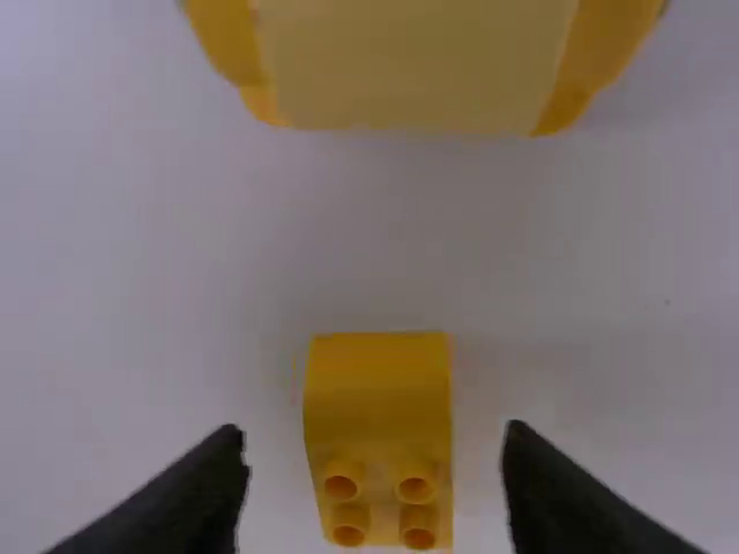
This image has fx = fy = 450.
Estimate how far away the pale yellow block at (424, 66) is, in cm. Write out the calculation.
Real size ≈ 3.2 cm
Endpoints: (266, 66), (558, 66)
Apparent size = 558 − 266 = 292 px
Depth = focal length × real size / apparent size = 450 × 3.2 / 292 = 4.9 cm
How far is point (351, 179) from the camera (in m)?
0.09
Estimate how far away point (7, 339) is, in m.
0.12
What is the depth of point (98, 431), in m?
0.13
